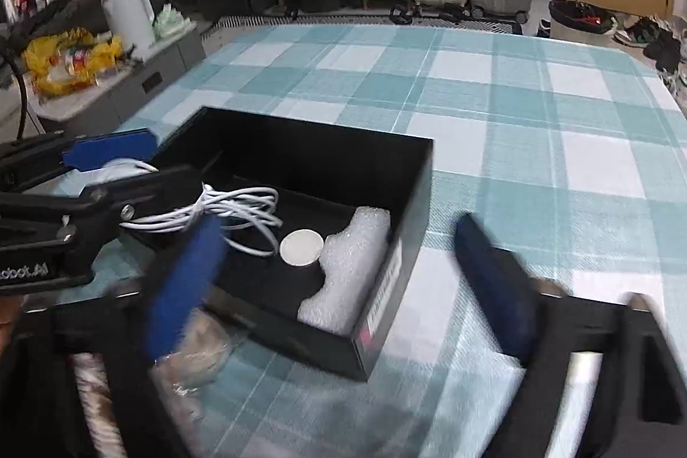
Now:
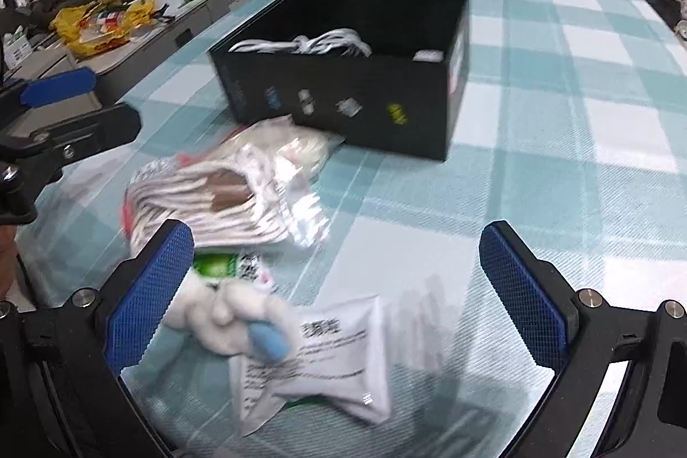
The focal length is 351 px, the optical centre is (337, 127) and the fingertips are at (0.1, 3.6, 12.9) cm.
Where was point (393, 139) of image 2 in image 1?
[300, 354]
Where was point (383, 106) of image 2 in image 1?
[283, 336]
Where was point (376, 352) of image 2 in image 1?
out of view
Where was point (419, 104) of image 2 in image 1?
[322, 350]
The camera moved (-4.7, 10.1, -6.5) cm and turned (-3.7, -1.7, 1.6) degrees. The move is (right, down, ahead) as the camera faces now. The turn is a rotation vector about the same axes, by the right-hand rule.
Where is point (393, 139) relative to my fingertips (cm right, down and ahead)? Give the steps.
Match in image 1: (300, 354)
Lens distortion: too large to triangulate
Depth by eye ≈ 22.5 cm
Right of the camera = (x - centre x) * depth / focal length = (393 - 337) * 22.5 / 351 = 3.6 cm
Down from the camera = (y - centre y) * depth / focal length = (139 - 127) * 22.5 / 351 = 0.8 cm
Offset = (right, down, depth) - fingertips = (3.6, 0.8, 22.5) - (0.1, 3.6, 12.9) = (3.5, -2.8, 9.6) cm
Between the fingers? no
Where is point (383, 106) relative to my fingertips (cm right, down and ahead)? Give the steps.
Match in image 1: (283, 336)
Lens distortion: too large to triangulate
Depth by eye ≈ 21.1 cm
Right of the camera = (x - centre x) * depth / focal length = (383 - 337) * 21.1 / 351 = 2.8 cm
Down from the camera = (y - centre y) * depth / focal length = (106 - 127) * 21.1 / 351 = -1.3 cm
Offset = (right, down, depth) - fingertips = (2.8, -1.3, 21.1) - (0.1, 3.6, 12.9) = (2.7, -4.9, 8.2) cm
Between the fingers? no
